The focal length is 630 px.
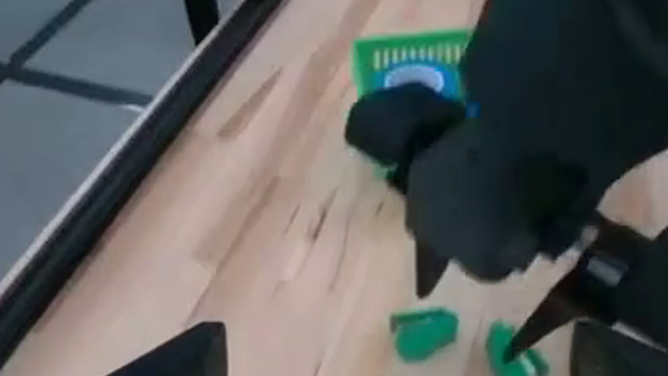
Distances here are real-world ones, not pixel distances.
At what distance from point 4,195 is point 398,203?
5.146ft

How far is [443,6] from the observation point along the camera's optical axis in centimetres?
61.9

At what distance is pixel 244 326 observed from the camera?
391mm

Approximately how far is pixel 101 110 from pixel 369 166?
5.371 ft

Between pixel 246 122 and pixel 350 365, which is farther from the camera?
pixel 246 122

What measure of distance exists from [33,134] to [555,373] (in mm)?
1853

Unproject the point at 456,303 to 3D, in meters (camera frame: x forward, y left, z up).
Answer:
(0.390, -0.077, -0.073)

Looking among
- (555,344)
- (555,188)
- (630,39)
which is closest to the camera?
(630,39)

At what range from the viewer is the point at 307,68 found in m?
0.569

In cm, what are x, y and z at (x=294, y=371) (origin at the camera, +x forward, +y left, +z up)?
(36.7, 2.4, -11.0)

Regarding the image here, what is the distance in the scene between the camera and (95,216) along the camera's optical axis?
0.448 m

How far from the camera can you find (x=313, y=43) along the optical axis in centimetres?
59.4

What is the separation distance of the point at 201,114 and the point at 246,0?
151mm

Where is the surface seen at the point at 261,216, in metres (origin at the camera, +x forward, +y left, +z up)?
(0.452, 0.052, -0.021)

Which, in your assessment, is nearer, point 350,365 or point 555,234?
point 555,234

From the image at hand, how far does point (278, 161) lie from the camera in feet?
1.607

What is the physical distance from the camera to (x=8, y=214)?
1.654m

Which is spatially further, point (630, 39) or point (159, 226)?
point (159, 226)

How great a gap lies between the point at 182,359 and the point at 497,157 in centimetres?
15.4

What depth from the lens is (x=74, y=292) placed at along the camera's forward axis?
0.419 m

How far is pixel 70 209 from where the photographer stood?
1.485ft

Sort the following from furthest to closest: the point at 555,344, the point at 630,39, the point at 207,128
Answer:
1. the point at 207,128
2. the point at 555,344
3. the point at 630,39

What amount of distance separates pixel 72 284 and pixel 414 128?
0.876 feet
